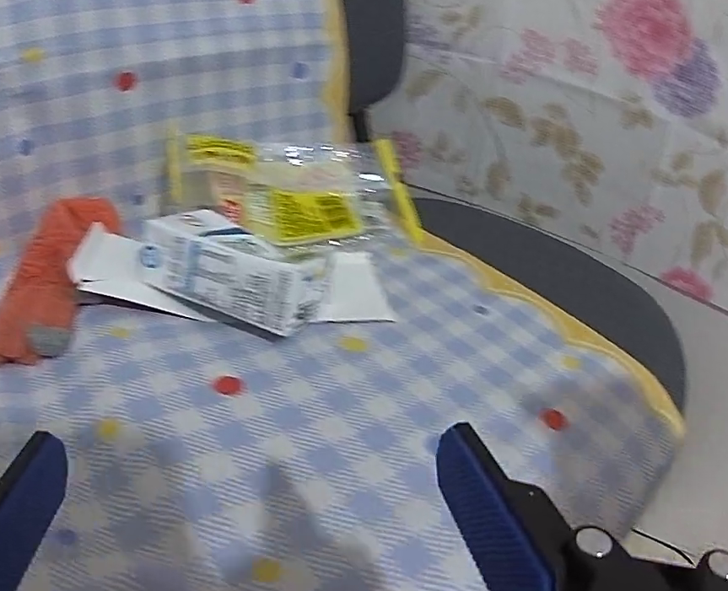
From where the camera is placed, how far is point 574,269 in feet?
1.353

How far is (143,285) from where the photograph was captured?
293 mm

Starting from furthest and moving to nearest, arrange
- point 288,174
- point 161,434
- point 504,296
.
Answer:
point 288,174, point 504,296, point 161,434

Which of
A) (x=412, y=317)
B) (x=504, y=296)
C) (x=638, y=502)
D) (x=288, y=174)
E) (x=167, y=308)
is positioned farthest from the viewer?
(x=288, y=174)

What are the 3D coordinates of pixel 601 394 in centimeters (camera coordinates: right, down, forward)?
(14.6, 5.8, 28.9)

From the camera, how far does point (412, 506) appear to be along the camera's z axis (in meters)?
0.209

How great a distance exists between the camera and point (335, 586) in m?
0.170

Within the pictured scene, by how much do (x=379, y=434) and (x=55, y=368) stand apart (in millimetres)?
178

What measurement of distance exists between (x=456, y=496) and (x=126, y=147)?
352mm

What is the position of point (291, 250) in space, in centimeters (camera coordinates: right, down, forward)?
(-5.5, -3.4, 39.4)

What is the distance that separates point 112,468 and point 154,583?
6.2cm

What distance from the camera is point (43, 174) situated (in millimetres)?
313

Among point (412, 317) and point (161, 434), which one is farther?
point (412, 317)

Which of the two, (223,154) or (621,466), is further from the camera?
(223,154)

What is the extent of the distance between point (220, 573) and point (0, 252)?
0.958ft

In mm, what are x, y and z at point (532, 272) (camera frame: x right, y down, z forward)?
(136, -18, 402)

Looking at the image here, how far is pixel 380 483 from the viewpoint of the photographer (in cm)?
21.7

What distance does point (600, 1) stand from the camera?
46.7cm

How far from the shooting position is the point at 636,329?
0.354 meters

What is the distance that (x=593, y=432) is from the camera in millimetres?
264

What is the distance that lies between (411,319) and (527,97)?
371mm

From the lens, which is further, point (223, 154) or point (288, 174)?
point (288, 174)

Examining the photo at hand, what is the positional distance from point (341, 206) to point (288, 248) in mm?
63
